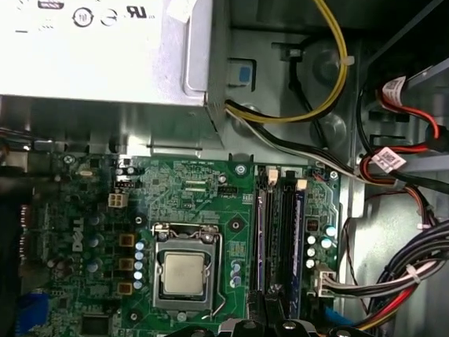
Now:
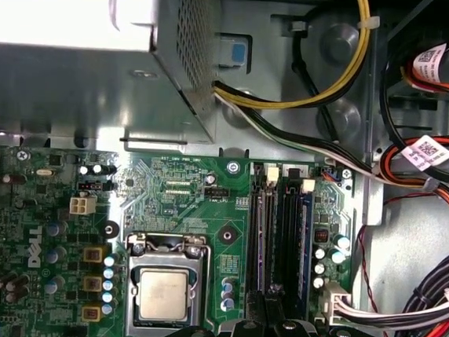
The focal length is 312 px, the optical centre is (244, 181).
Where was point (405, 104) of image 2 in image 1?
[383, 117]
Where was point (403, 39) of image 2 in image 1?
[379, 66]
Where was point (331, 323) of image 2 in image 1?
[320, 295]
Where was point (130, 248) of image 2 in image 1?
[156, 235]
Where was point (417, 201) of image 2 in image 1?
[394, 197]
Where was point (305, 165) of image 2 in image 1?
[300, 167]
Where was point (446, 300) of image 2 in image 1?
[407, 273]
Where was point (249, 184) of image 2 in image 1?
[253, 183]
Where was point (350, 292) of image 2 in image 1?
[336, 271]
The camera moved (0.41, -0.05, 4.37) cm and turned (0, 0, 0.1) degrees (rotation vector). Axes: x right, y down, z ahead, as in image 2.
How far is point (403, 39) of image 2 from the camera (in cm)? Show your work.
In image 1: (379, 66)
Lens distortion: small
Without the rotation = (379, 66) rotated by (0, 0, -0.1) degrees = (379, 66)
Shift in y = 66 - 39 = 27 px
Pixels from centre = 66 - 181 = -115 px
Depth = (focal length · move down - pixels from centre · move ahead) / shift = (312 · (-0.05) - (-115) · 4.37) / 27 = (-15.6 - (-502.55)) / 27 = 486.95 / 27 = 18.0 cm
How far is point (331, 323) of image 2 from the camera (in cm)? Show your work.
In image 1: (320, 295)
Lens distortion: small
Without the rotation = (320, 295) rotated by (0, 0, -0.1) degrees = (320, 295)
Shift in y = 295 - 323 = -28 px
Pixels from centre = 295 - 181 = 114 px
Depth = (focal length · move down - pixels from centre · move ahead) / shift = (312 · (-0.05) - 114 · 4.37) / (-28) = (-15.6 - 498.18) / (-28) = -513.78 / (-28) = 18.3 cm
